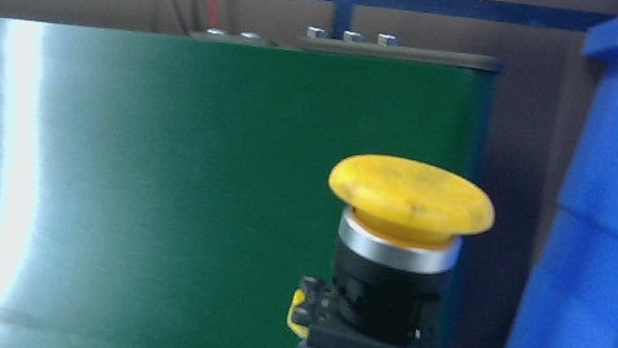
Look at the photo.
Camera-to-yellow-capped button located at 411,203 range, in m? Return JSON.
Answer:
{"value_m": 0.142}
What is the real-world size of the yellow-capped button located at 411,203 at its longest, in m? Return JSON.
Answer:
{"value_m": 0.041}
